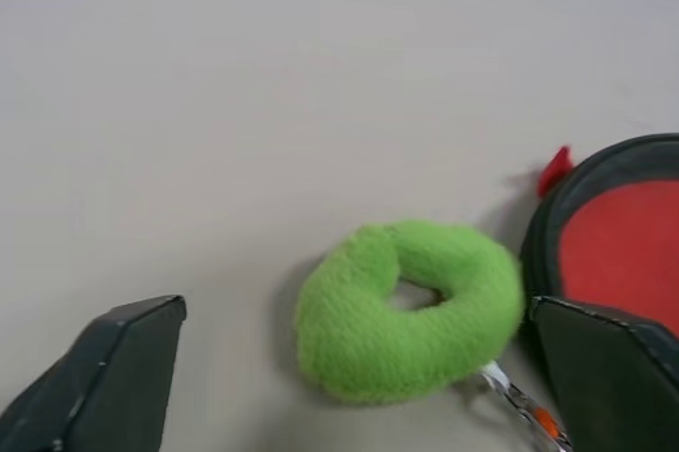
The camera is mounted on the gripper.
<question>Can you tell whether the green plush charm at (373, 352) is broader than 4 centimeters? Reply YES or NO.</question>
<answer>YES</answer>
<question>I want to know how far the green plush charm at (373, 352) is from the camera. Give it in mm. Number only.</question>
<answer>137</answer>
